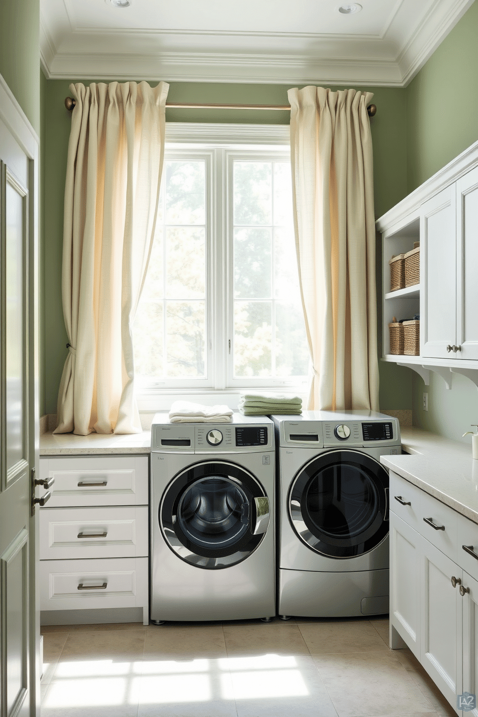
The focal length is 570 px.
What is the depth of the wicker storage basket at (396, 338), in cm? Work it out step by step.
Edges: (396, 322), (397, 354)
Actual size ≈ 17.2 cm
Size in the image = √((397 - 396)² + (354 - 322)²) = 32 px
Depth = focal length × actual size / size in the image = 570 × 17.2 / 32 = 306.4 cm
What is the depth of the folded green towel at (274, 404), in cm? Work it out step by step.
Edges: (243, 406), (301, 403)
Actual size ≈ 30.0 cm
Size in the image = √((301 - 243)² + (406 - 403)²) = 58 px
Depth = focal length × actual size / size in the image = 570 × 30.0 / 58 = 294.8 cm
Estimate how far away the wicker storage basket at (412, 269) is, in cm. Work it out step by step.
Edges: (411, 250), (411, 285)
Actual size ≈ 17.3 cm
Size in the image = 285 - 250 = 35 px
Depth = focal length × actual size / size in the image = 570 × 17.3 / 35 = 281.7 cm
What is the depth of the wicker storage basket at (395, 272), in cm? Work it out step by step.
Edges: (396, 255), (398, 289)
Actual size ≈ 17.7 cm
Size in the image = √((398 - 396)² + (289 - 255)²) = 34 px
Depth = focal length × actual size / size in the image = 570 × 17.7 / 34 = 296.7 cm
